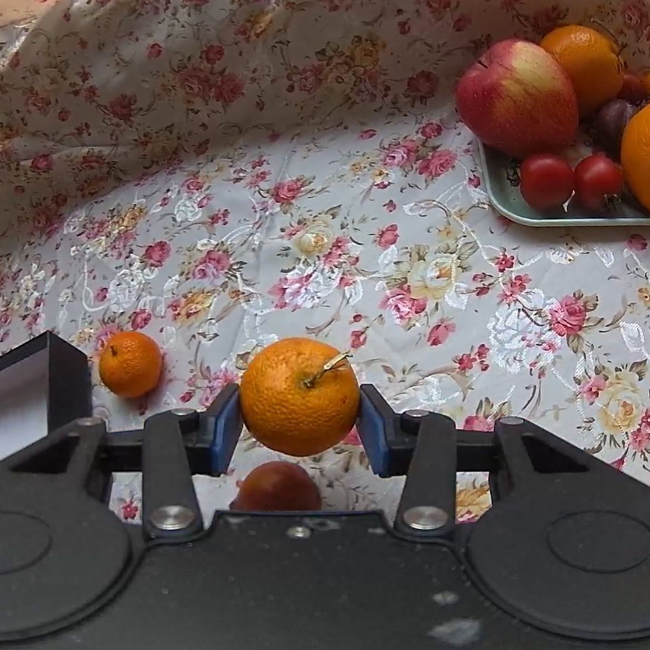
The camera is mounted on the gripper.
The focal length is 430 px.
**Question:** How wide does the small orange fruit at (297, 390) measure? No need to be exact. Answer in a sentence.
**Answer:** It measures about 3 cm.

**Question:** How far away from the viewer does the apple at (516, 97) sit? No need to be exact. Tell me briefly.
**Answer:** Roughly 20 cm.

